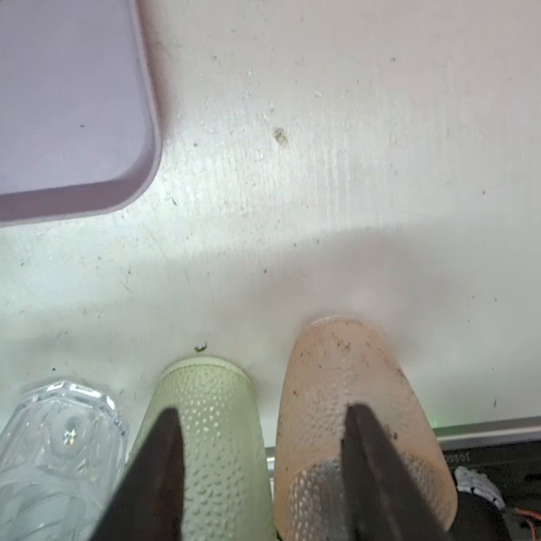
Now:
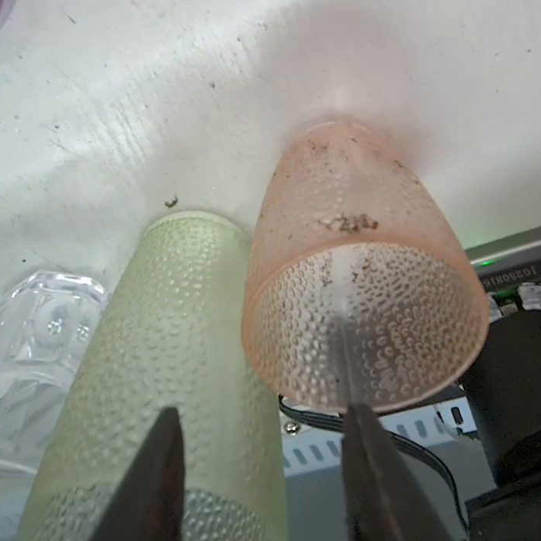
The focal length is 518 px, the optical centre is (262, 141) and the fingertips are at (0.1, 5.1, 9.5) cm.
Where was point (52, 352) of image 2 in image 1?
[64, 462]
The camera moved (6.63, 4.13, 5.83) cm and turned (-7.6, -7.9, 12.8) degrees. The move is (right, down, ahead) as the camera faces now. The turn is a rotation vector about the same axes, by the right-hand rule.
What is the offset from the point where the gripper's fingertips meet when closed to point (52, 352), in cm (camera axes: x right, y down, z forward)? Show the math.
Match in image 1: (64, 462)
Lens distortion: small
Corrected for the turn = (64, 462) rotated by (7.6, 7.9, -12.8) degrees = (213, 390)
Parallax in x = 213 - 52 = 161 px
Pixels from centre = 213 - 262 = -49 px
Depth = (focal length × move right - pixels from centre × move ahead) / parallax = (518 × 6.63 - (-49) × 5.83) / 161 = (3434.34 - (-285.67)) / 161 = 3720.01 / 161 = 23.1 cm
Right of the camera ≈ -9.4 cm
Down from the camera ≈ 8.8 cm
From the fingertips = (right, down, depth) - fingertips = (-9.4, 8.8, 23.1) - (0.1, 5.1, 9.5) = (-9.5, 3.7, 13.6) cm
Between the fingers? no
